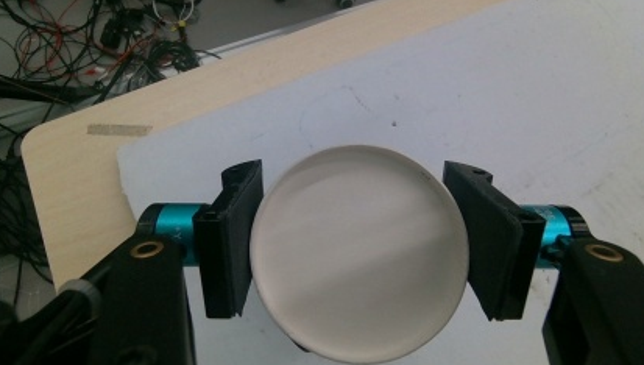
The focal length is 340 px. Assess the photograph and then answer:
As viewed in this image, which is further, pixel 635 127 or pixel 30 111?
pixel 30 111

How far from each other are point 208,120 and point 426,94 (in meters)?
0.23

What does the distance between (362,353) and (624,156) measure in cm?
42.2

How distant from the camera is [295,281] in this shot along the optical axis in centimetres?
8.9

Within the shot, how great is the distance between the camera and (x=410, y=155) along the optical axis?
1.139 ft

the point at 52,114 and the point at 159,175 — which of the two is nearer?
the point at 159,175

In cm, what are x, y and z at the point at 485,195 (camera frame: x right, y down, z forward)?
(4.2, 0.3, 8.6)

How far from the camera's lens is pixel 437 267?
8.9 centimetres

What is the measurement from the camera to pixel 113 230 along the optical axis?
1.078 feet

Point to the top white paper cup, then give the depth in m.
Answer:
[359,253], 0.090 m

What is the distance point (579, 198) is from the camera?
0.34 meters

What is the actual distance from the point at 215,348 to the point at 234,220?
0.828ft

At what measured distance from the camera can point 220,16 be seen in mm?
1162

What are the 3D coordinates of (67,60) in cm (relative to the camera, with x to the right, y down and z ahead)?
(-80.8, -38.9, 106.1)

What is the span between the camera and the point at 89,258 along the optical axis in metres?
0.32

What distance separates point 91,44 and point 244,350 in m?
1.20

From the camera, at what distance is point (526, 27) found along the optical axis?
1.322 ft

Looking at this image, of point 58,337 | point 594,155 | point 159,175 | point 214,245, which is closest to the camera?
point 58,337
